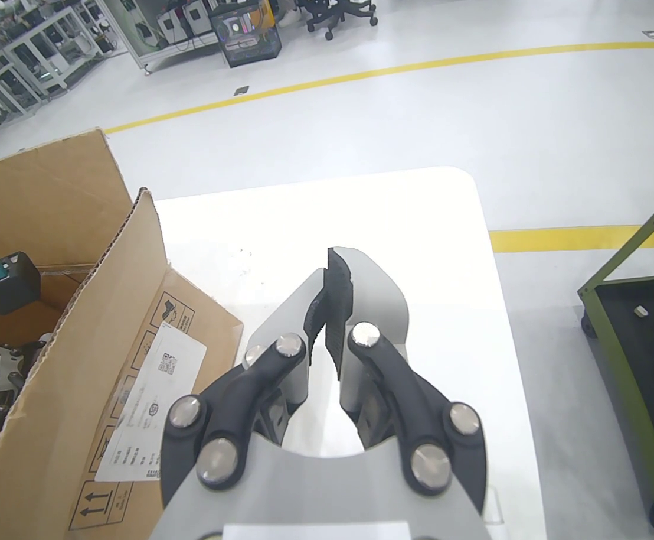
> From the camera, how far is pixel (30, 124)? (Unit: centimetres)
338.1 cm
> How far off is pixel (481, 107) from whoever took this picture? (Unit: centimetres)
133.0 cm
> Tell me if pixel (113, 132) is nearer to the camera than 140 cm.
nope
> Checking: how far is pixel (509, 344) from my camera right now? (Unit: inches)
10.7 in
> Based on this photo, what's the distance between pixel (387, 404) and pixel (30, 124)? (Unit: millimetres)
5428 mm
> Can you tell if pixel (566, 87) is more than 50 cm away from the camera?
yep
